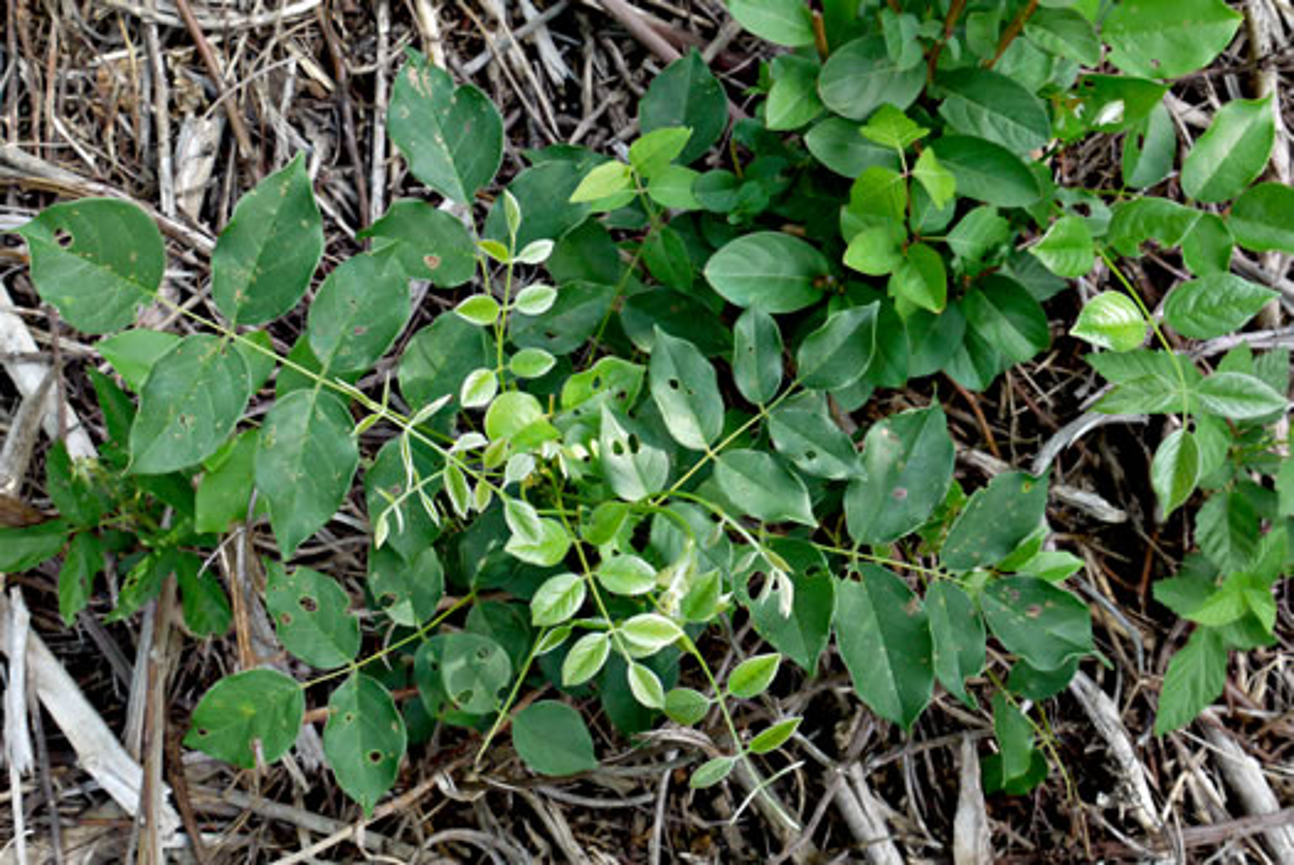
Operator: Before I go further, how long is the leaf with hole seen at (x=886, y=644)? (Unit: m) Return JSON.
Robot: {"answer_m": 0.053}
Operator: Quick question, how long is the green leaflet seen at (x=267, y=250)? (Unit: m) Return JSON.
Robot: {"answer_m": 0.051}
Operator: Before the grasp: does the green leaflet seen at (x=267, y=250) fit within a 0.012 m grip aperture? Return JSON.
Robot: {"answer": false}
Operator: The leaf with hole seen at (x=886, y=644) — how wide is it in reality? (Unit: m) Return JSON.
Robot: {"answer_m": 0.028}
Operator: What depth does the camera see the green leaflet seen at (x=267, y=250) at? (Unit: m) Return JSON.
Robot: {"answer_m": 0.430}
